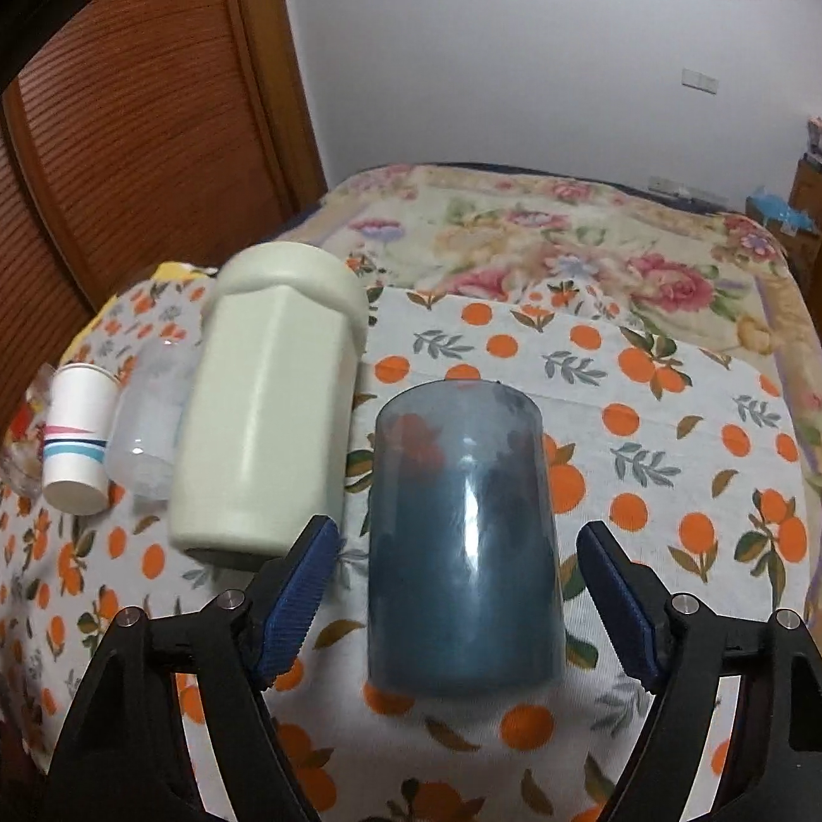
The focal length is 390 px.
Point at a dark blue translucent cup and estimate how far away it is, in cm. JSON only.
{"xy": [466, 601], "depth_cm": 9.4}
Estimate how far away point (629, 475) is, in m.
0.17
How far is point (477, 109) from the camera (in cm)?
144.3
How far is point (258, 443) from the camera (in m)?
0.12
